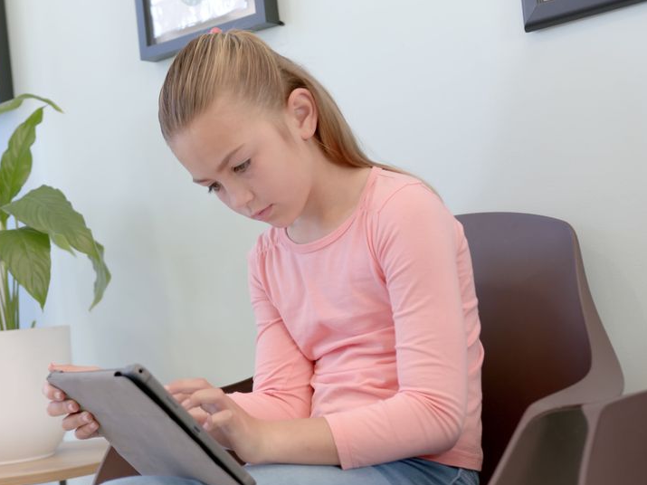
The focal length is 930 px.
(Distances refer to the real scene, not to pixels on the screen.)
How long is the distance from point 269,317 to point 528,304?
367mm

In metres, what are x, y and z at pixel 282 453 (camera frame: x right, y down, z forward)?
(-0.04, 0.23, 1.01)

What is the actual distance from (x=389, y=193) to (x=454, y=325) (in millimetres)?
197

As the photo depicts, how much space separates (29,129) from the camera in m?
1.81

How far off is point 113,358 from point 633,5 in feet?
4.35

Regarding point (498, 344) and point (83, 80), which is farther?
point (83, 80)

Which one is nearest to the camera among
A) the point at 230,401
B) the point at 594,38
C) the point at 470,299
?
the point at 230,401

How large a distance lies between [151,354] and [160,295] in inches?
5.3

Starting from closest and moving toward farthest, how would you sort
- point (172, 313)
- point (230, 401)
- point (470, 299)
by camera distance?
point (230, 401) < point (470, 299) < point (172, 313)

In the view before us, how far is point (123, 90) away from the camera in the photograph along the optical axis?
6.65 ft

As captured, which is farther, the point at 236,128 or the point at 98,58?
the point at 98,58

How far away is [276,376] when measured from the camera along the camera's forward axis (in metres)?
1.29

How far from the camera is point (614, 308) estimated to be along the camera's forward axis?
1414 mm

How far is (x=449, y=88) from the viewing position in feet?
5.11

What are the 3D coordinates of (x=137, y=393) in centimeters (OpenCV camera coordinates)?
(-17, 14, 85)

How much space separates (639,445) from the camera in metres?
0.90

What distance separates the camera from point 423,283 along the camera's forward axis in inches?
41.9

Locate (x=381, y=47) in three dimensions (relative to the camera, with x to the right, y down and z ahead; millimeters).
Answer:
(101, -343, 1640)

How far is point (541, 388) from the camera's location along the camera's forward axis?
1297mm

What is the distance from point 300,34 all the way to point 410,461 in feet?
3.07

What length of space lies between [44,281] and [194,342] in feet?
1.24

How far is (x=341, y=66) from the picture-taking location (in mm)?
1693
